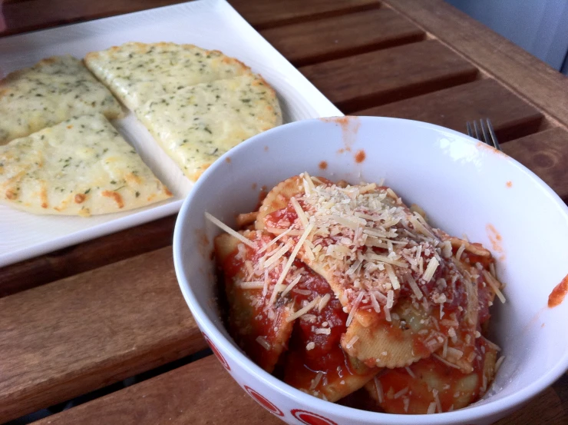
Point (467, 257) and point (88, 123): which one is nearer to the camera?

Point (467, 257).

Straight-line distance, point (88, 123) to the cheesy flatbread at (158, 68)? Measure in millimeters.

About 89 millimetres.

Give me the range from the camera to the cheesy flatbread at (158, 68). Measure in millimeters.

About 591 millimetres.

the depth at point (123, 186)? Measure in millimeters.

About 471 millimetres.

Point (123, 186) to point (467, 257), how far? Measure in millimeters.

About 223 millimetres.

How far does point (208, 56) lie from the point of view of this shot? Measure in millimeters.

About 607 millimetres.

